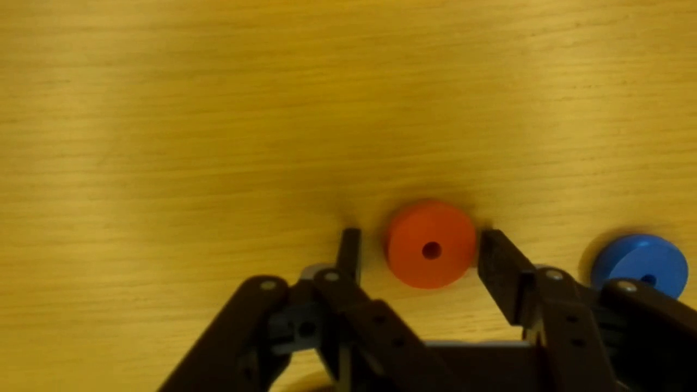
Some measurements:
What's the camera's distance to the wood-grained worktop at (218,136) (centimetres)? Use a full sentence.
The wood-grained worktop at (218,136) appears at a camera distance of 14.8 centimetres.
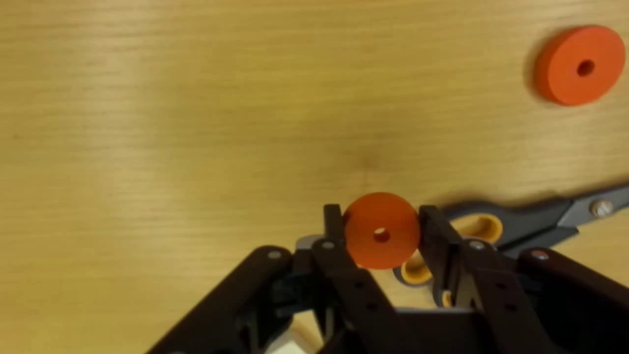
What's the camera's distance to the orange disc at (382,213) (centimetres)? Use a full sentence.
The orange disc at (382,213) appears at a camera distance of 16.1 centimetres.
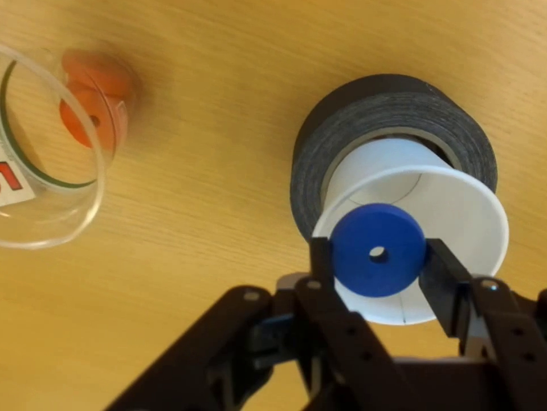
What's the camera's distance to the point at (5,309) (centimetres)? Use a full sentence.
The point at (5,309) appears at a camera distance of 38.4 centimetres.
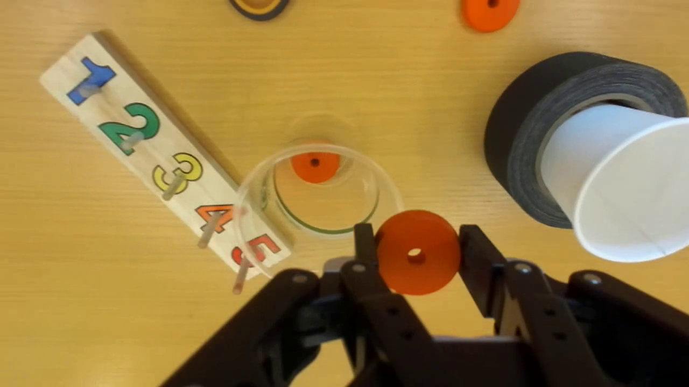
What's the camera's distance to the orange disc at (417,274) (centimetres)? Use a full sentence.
The orange disc at (417,274) appears at a camera distance of 16.3 centimetres.
